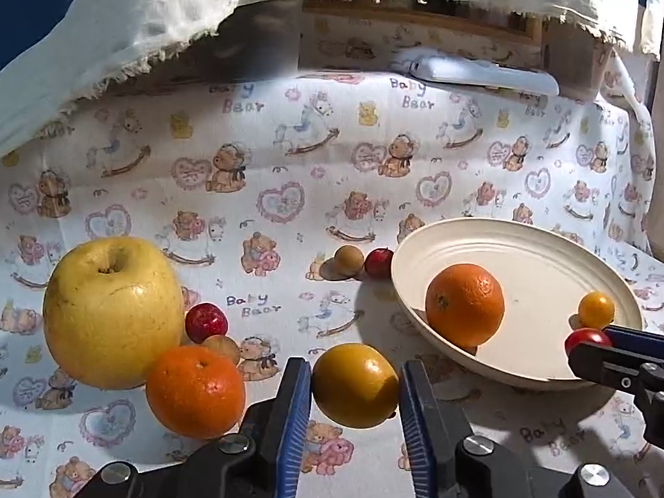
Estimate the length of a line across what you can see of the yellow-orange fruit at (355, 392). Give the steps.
True size ≈ 2.8 cm
Edges: (353, 343), (358, 429)
Size in pixels = √((358 - 353)² + (429 - 343)²) = 86 px
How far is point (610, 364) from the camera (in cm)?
14.9
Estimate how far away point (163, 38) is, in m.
0.12
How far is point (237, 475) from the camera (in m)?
0.07
